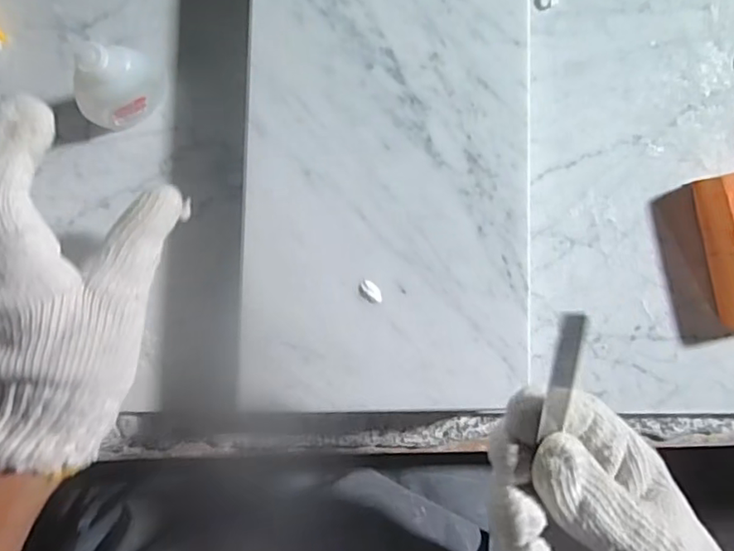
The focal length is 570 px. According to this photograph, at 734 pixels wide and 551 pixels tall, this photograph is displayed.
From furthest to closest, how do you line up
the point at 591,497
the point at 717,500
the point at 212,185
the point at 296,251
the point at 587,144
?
the point at 717,500 > the point at 587,144 > the point at 212,185 > the point at 296,251 > the point at 591,497

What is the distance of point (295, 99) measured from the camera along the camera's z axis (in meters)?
0.29

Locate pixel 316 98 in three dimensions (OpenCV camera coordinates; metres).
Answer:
(-0.027, -0.093, 0.287)

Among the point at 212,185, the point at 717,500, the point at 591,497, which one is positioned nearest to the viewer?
the point at 591,497

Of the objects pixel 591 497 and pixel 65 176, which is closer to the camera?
pixel 591 497

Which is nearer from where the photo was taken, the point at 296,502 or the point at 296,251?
the point at 296,251

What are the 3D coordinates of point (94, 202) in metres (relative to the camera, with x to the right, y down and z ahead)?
(-0.153, -0.041, 0.310)

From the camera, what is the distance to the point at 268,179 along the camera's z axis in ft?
0.94

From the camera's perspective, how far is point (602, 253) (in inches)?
13.95

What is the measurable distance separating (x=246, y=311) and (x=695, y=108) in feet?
1.01

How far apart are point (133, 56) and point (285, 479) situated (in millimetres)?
280

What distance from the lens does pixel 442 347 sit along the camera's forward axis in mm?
298

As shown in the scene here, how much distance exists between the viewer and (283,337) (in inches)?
11.36

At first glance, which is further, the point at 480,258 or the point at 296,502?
the point at 296,502

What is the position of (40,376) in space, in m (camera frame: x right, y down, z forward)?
(-0.138, 0.042, 0.241)

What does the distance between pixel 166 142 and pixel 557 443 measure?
0.822 ft

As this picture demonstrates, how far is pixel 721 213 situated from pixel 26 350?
37.2 cm

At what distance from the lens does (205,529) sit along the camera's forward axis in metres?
0.36

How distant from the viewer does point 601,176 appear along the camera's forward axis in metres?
0.35

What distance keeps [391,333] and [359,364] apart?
0.90 inches

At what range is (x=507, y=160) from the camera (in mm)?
304

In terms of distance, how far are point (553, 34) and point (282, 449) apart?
303 millimetres

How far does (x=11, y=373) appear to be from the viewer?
238 mm
